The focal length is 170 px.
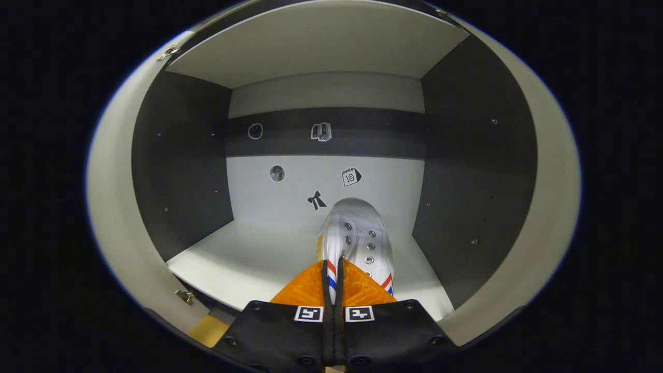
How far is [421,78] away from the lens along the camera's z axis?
0.849 ft

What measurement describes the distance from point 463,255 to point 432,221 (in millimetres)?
124

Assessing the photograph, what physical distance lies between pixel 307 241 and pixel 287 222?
0.080m

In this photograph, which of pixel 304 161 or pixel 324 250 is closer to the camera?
pixel 324 250

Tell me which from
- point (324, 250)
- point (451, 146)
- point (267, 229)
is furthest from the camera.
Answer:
point (267, 229)

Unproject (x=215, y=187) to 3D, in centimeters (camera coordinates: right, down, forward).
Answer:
(-29.5, -0.7, 33.7)

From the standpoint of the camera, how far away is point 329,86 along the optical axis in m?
0.299

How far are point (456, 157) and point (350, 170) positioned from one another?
0.212 meters

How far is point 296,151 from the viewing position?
346 mm

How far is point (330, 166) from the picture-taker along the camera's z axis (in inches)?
13.68

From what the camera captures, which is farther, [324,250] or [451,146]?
[451,146]

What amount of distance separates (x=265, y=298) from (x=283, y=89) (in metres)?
0.461

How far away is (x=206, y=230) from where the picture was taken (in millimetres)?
301

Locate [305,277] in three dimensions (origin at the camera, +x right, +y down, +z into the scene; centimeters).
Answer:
(-2.0, 7.3, 10.5)

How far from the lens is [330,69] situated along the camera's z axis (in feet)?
0.920

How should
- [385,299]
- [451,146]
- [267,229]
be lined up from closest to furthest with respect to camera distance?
[385,299], [451,146], [267,229]

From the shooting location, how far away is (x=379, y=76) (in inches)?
10.95

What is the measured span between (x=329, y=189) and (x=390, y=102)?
0.846ft

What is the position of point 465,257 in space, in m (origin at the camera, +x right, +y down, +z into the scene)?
(0.171, 0.099, 0.145)

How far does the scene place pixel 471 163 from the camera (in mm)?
158

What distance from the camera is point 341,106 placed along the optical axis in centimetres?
31.0

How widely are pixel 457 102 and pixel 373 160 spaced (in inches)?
8.50

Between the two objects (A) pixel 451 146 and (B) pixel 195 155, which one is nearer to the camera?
(A) pixel 451 146
